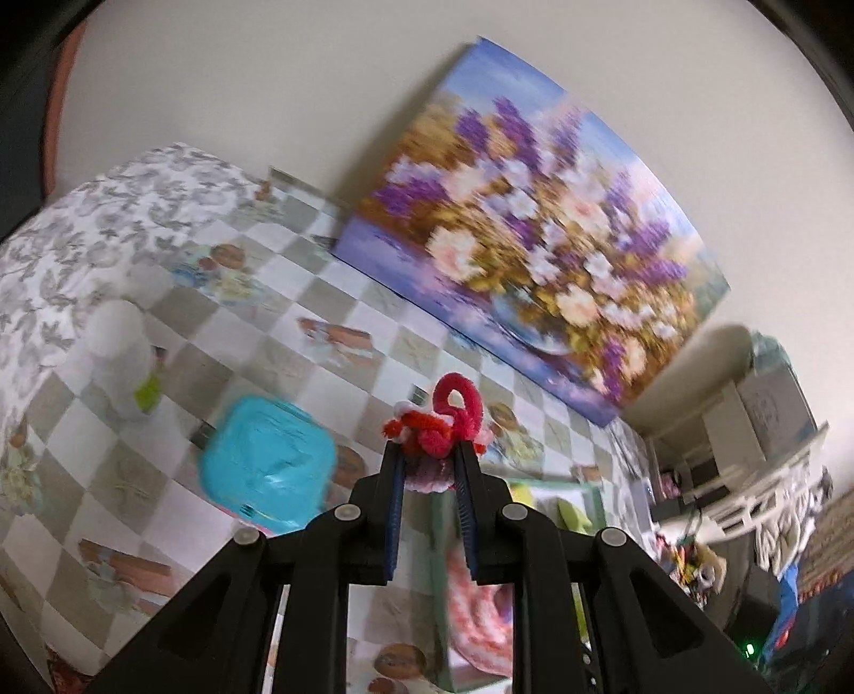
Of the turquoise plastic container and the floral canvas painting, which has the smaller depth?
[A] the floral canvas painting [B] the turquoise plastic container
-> [B] the turquoise plastic container
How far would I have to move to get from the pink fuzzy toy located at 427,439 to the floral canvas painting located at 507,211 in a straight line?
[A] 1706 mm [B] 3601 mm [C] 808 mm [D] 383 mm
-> [D] 383 mm
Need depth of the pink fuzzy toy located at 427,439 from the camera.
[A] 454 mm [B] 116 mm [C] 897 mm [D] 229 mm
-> [B] 116 mm
